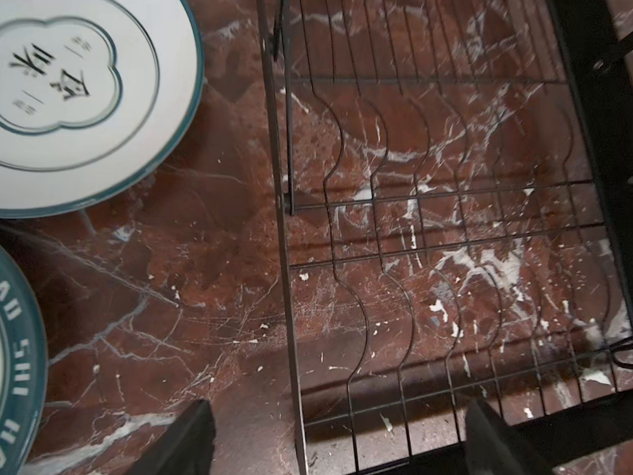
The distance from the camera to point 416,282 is 0.265 meters.
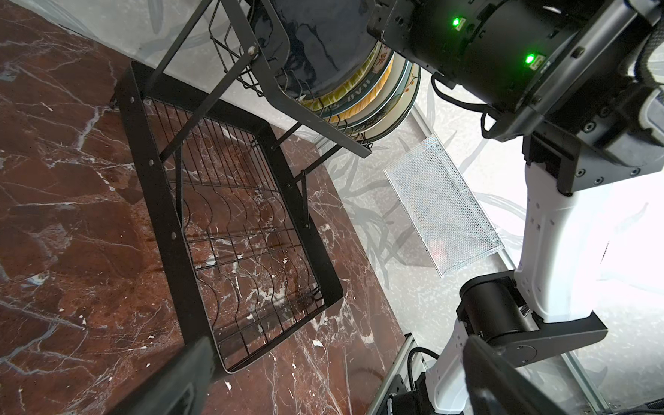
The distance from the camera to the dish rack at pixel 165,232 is 0.300 meters.
